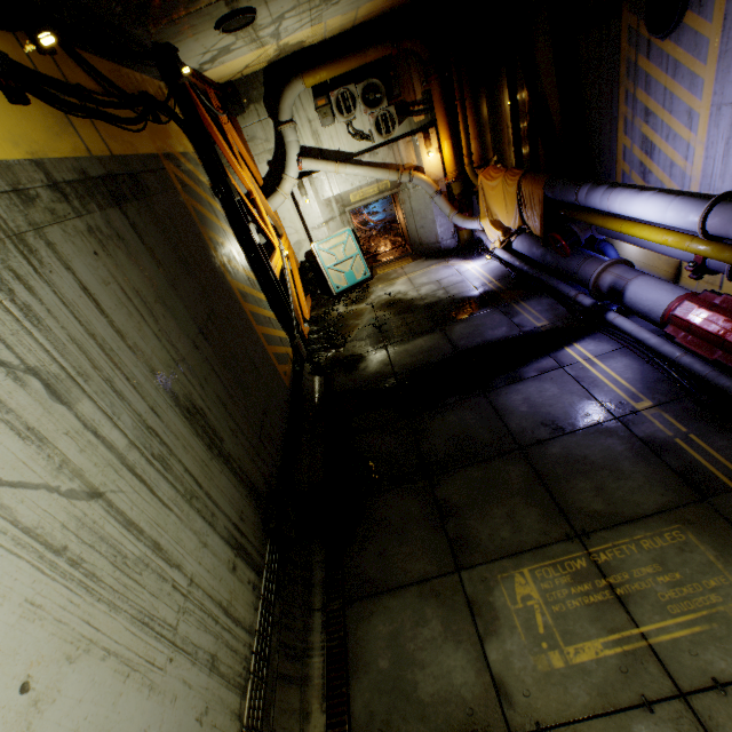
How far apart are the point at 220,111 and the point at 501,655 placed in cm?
1306

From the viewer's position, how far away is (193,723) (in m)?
2.70

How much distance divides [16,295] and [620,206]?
8.32 m

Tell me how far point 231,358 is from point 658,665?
580 cm

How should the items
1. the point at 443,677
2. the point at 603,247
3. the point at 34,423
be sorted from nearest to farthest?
the point at 34,423, the point at 443,677, the point at 603,247

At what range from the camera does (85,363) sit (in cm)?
282

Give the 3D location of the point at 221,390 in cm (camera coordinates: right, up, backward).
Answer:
(-188, -32, -476)

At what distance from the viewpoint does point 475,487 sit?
5383 mm

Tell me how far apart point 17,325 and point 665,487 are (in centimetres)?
660

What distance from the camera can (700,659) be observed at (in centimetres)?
327

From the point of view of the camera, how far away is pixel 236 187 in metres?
8.89

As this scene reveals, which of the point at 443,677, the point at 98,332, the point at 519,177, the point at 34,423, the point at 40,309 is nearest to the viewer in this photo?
the point at 34,423

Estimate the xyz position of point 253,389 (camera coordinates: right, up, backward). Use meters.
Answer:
(-1.78, -0.37, -5.78)

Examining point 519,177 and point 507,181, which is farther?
point 507,181

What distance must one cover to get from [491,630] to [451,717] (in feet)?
2.82

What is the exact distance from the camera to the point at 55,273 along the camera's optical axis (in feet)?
9.27

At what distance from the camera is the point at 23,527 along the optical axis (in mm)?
2043

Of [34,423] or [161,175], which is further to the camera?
[161,175]

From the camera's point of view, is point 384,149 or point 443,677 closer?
point 443,677

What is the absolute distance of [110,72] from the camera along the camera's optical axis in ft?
15.4

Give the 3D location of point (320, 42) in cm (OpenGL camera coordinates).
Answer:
(-134, 957, -1084)

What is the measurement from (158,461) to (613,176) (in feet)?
33.3

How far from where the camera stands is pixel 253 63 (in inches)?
403
